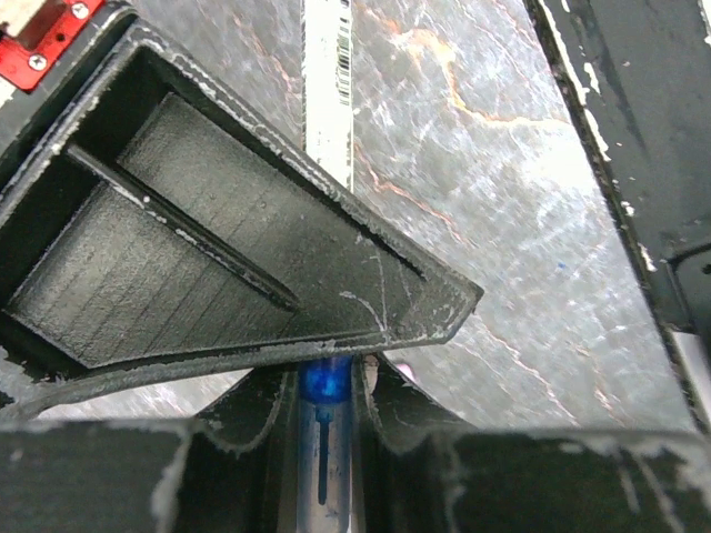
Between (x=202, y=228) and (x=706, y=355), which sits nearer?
(x=202, y=228)

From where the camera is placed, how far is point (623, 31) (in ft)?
0.793

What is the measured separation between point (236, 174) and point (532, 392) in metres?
0.286

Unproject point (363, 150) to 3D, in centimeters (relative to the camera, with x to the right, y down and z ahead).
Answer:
(0.5, -7.0, 29.2)

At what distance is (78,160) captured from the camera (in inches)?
3.12

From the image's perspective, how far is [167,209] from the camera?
0.089 meters

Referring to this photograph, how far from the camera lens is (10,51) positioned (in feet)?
0.231

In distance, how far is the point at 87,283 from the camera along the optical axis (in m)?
0.092

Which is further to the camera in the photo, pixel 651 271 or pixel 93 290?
pixel 651 271

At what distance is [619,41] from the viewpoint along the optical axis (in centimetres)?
24.4

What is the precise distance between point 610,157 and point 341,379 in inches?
8.98

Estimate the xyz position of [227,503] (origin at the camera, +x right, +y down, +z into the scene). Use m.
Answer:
(-0.011, 0.020, 0.041)

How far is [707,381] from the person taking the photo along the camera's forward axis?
29.4 centimetres

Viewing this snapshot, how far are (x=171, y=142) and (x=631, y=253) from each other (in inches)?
10.51

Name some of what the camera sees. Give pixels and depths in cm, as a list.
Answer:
- blue pen cap [323,383]: 10.2 cm

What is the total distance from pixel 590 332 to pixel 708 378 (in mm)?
71

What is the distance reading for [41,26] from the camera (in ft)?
0.228

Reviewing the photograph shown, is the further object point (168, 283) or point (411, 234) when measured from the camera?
point (411, 234)
